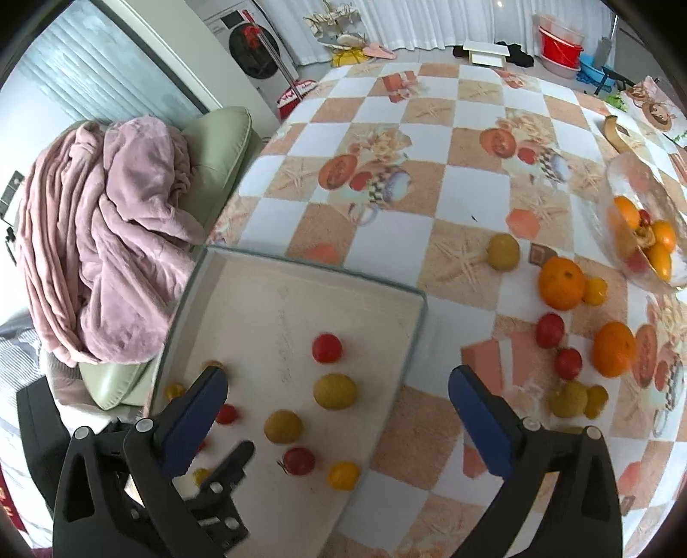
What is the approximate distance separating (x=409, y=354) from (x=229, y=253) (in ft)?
0.580

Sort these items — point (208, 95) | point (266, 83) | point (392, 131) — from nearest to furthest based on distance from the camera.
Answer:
1. point (392, 131)
2. point (208, 95)
3. point (266, 83)

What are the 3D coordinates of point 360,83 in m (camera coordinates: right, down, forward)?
(0.035, -0.320, 0.310)

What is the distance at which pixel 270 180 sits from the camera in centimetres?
28.6

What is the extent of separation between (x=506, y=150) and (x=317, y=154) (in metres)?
0.209

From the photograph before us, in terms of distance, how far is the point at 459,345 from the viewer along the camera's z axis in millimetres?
163

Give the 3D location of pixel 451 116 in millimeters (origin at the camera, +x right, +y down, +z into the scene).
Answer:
(131, -202, 233)

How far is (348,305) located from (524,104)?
0.337m

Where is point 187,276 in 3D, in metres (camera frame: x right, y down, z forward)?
(-0.313, -0.036, 0.490)

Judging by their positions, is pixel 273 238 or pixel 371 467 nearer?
pixel 371 467

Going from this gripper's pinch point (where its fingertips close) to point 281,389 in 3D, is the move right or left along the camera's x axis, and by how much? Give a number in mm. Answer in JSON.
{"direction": "left", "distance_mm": 44}

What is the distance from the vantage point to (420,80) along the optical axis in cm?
27.3

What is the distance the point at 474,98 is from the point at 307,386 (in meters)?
0.371

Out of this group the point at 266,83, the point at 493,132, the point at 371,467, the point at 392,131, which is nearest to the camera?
the point at 371,467

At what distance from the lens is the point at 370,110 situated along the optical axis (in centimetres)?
27.8

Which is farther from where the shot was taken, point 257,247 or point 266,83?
point 266,83

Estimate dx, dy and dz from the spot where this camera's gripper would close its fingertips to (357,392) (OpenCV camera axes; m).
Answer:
(0.013, 0.032, 0.044)

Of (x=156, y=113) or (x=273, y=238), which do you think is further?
(x=156, y=113)

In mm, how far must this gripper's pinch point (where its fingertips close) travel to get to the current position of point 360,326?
63

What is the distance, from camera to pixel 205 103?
81.5 centimetres

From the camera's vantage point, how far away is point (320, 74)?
1.548m

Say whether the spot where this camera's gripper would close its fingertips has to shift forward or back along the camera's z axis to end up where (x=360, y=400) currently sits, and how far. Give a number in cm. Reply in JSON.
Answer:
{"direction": "forward", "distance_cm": 4.2}

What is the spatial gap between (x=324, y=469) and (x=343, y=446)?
0.025 meters

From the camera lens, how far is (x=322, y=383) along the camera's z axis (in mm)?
163

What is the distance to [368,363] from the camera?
17.8 cm

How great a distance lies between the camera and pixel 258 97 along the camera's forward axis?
102.7 cm

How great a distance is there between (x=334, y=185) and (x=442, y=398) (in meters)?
0.215
